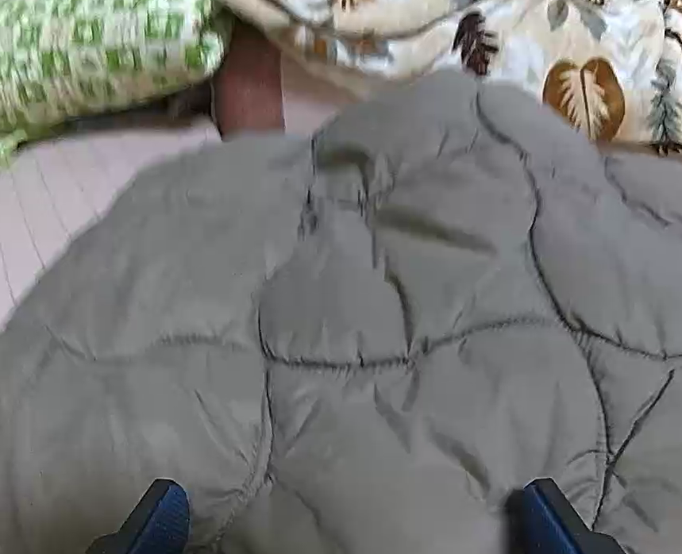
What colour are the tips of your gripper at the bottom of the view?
The gripper tips are dark blue and black.
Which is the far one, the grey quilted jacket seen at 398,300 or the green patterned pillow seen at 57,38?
the green patterned pillow
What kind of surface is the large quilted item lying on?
a pale pink, lined fabric surface
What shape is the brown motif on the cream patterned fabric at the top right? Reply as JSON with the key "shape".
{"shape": "heart-like leaf"}
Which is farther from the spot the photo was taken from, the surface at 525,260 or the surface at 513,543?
the surface at 525,260
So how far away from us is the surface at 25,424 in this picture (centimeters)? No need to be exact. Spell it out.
thirteen centimetres
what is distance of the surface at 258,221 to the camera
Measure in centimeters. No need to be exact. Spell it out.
twenty-one centimetres
